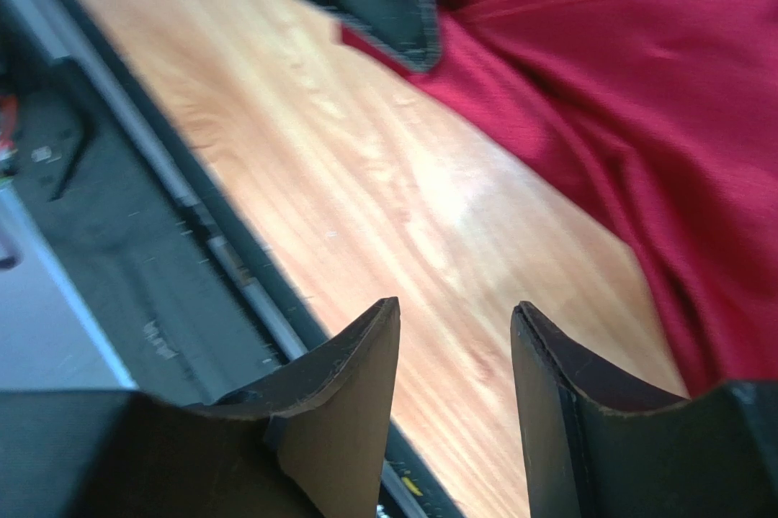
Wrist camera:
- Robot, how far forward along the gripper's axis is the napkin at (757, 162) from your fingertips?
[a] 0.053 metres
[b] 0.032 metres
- [b]
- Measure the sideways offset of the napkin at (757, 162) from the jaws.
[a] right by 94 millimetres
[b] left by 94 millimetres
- [a]
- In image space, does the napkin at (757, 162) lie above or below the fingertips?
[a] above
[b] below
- [a]
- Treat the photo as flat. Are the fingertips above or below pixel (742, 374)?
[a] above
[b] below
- [a]
